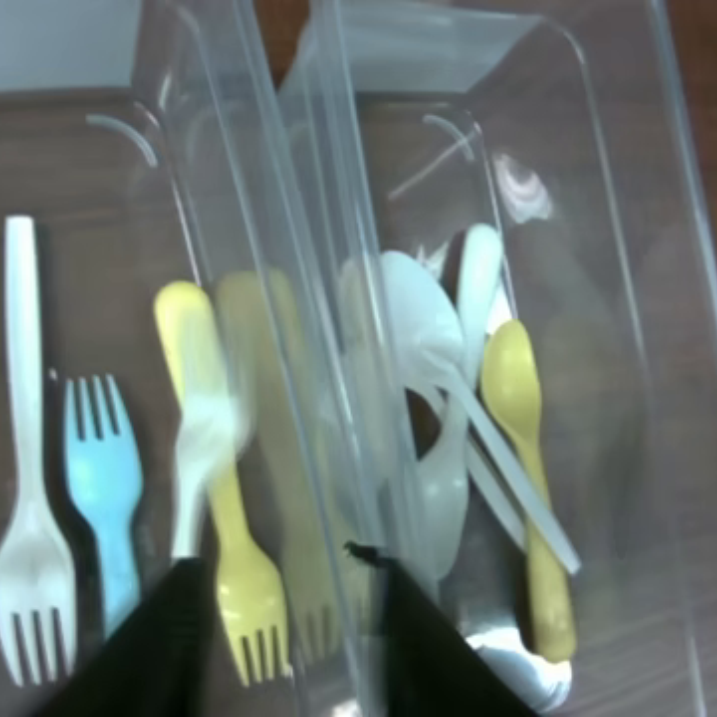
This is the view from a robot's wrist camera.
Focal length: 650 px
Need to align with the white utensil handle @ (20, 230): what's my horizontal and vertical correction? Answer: Left by 100mm; up by 11mm.
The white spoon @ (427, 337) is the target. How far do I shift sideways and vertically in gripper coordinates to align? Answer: Right by 56mm; down by 38mm.
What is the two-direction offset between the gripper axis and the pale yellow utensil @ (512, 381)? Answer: Right by 99mm; down by 64mm.
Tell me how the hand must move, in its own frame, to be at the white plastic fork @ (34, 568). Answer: Left by 90mm; down by 93mm; forward by 100mm.
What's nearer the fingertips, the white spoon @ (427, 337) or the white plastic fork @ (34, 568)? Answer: The white plastic fork.
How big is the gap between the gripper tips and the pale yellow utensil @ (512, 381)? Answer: Around 220mm.
